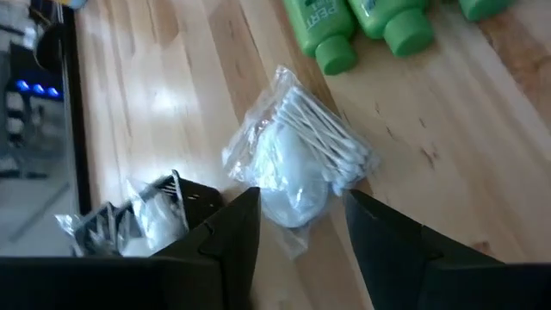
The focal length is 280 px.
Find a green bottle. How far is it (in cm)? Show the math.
Pixel: (320, 17)
Endpoints: (298, 41), (354, 22)
Span in pixels = sqrt((354 - 298)^2 + (41 - 22)^2) = 59 px
True span: about 3.8 cm
Depth = focal length * true span / span in pixels = 280 * 3.8 / 59 = 18.0 cm
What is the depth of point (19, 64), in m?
2.785
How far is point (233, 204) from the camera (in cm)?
8.9
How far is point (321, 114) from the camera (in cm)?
19.6
